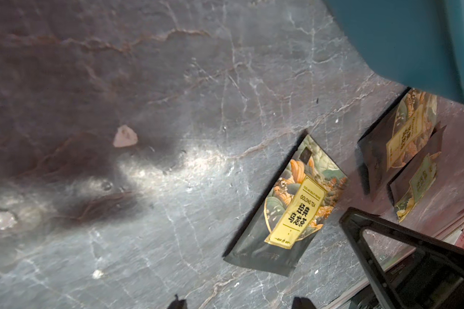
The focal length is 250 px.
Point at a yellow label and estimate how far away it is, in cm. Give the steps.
Location: (300, 211)
Opposite edges: (278, 246), (317, 184)
Span in the image = sqrt((317 - 278)**2 + (246 - 184)**2) = 73 px
Actual span ~ 4.9 cm
Distance = focal length * actual span / span in the image = 250 * 4.9 / 73 = 16.8 cm
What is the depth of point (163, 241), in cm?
12.7
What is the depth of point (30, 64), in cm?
7.3
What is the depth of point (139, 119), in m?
0.096
